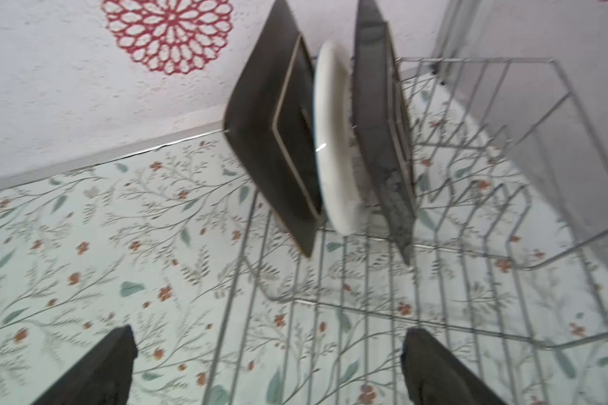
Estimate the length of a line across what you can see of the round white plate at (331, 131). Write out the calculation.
Physical span ≈ 17.6 cm
Edge pixels: (325, 42), (346, 234)
Span in pixels = √((346 − 325)² + (234 − 42)²) = 193 px
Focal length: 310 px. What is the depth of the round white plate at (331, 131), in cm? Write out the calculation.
Distance from the camera = focal length × physical span ÷ span in pixels = 310 × 17.6 ÷ 193 = 28.3 cm
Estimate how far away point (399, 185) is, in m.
0.248
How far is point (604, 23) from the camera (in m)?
0.353
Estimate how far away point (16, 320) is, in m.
0.373
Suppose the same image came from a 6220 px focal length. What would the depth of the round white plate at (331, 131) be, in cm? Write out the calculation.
Distance from the camera = focal length × physical span ÷ span in pixels = 6220 × 17.6 ÷ 193 = 567.2 cm
